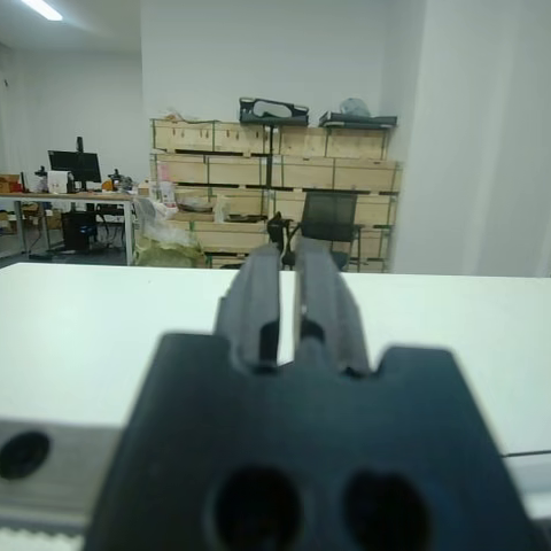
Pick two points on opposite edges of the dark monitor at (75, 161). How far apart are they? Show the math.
Real size ≈ 28.4 cm
Opposite edges: (74, 179), (76, 152)
Apparent size = √((76 - 74)² + (179 - 152)²) = 27 px
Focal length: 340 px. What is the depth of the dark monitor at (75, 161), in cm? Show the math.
Distance from the camera = focal length · real size / apparent size = 340 · 28.4 / 27 = 357.6 cm
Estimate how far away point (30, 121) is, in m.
4.165
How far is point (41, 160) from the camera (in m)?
4.258
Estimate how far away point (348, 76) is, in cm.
311.5
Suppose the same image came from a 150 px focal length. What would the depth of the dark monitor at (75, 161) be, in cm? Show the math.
Distance from the camera = focal length · real size / apparent size = 150 · 28.4 / 27 = 157.8 cm
